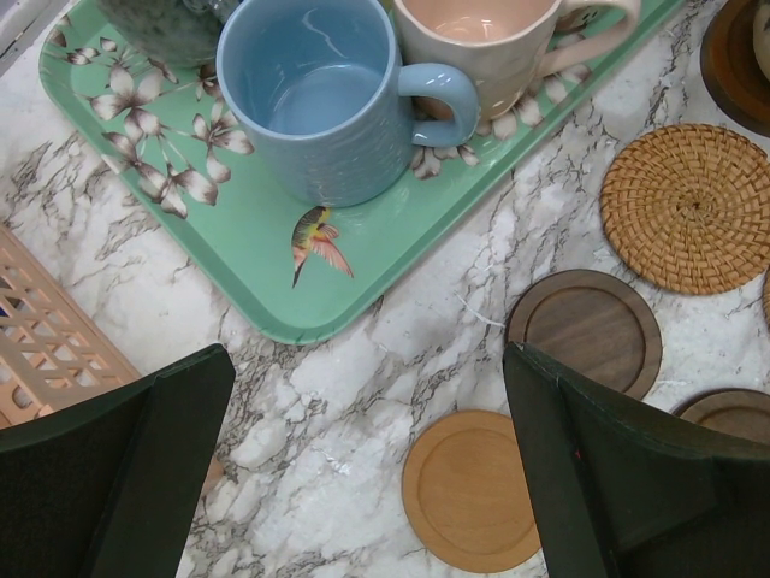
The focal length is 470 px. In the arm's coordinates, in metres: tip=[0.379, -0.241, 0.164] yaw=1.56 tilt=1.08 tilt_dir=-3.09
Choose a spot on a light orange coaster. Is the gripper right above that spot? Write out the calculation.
Light orange coaster: pixel (466, 496)
Where the gripper would land: (402, 372)
Gap right in the picture ~ 0.036 m
Gap up in the picture ~ -0.072 m
Picture right, in the arm's axes = (cos(yaw), sin(yaw)) = (cos(1.56), sin(1.56)) = (0.011, 1.000)
Picture up, in the arm's axes = (-sin(yaw), cos(yaw)) = (-1.000, 0.011)
Move = gap right * picture right + gap up * picture up = 0.036 * (0.011, 1.000) + (-0.072) * (-1.000, 0.011) = (0.072, 0.035) m
Target = tip + move = (0.379, -0.241) + (0.072, 0.035) = (0.451, -0.206) m
Length of the move = sqrt(0.072**2 + 0.035**2) = 0.080 m
Lined up (within 0.02 m)? 0.080 >= 0.02, so no
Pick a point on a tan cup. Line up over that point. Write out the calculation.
Tan cup: pixel (463, 30)
Where the gripper would land: (402, 372)
Gap right in the picture ~ 0.044 m
Gap up in the picture ~ 0.211 m
Picture right, in the arm's axes = (cos(yaw), sin(yaw)) = (cos(1.56), sin(1.56)) = (0.011, 1.000)
Picture up, in the arm's axes = (-sin(yaw), cos(yaw)) = (-1.000, 0.011)
Move = gap right * picture right + gap up * picture up = 0.044 * (0.011, 1.000) + 0.211 * (-1.000, 0.011) = (-0.211, 0.046) m
Target = tip + move = (0.379, -0.241) + (-0.211, 0.046) = (0.168, -0.195) m
Length of the move = sqrt((-0.211)**2 + 0.046**2) = 0.216 m
Already lined up (within 0.02 m)? 0.216 >= 0.02, so no
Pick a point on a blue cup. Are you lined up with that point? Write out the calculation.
Blue cup: pixel (317, 84)
Where the gripper would land: (402, 372)
Gap right in the picture ~ -0.052 m
Gap up in the picture ~ 0.185 m
Picture right, in the arm's axes = (cos(yaw), sin(yaw)) = (cos(1.56), sin(1.56)) = (0.011, 1.000)
Picture up, in the arm's axes = (-sin(yaw), cos(yaw)) = (-1.000, 0.011)
Move = gap right * picture right + gap up * picture up = -0.052 * (0.011, 1.000) + 0.185 * (-1.000, 0.011) = (-0.186, -0.050) m
Target = tip + move = (0.379, -0.241) + (-0.186, -0.050) = (0.193, -0.291) m
Length of the move = sqrt((-0.186)**2 + (-0.050)**2) = 0.193 m
Lined up (within 0.02 m)? 0.193 >= 0.02, so no
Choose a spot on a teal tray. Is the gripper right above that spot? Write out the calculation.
Teal tray: pixel (159, 123)
Where the gripper would land: (402, 372)
Gap right in the picture ~ -0.170 m
Gap up in the picture ~ 0.175 m
Picture right, in the arm's axes = (cos(yaw), sin(yaw)) = (cos(1.56), sin(1.56)) = (0.011, 1.000)
Picture up, in the arm's axes = (-sin(yaw), cos(yaw)) = (-1.000, 0.011)
Move = gap right * picture right + gap up * picture up = -0.170 * (0.011, 1.000) + 0.175 * (-1.000, 0.011) = (-0.177, -0.168) m
Target = tip + move = (0.379, -0.241) + (-0.177, -0.168) = (0.202, -0.409) m
Length of the move = sqrt((-0.177)**2 + (-0.168)**2) = 0.244 m
Lined up (within 0.02 m)? 0.244 >= 0.02, so no
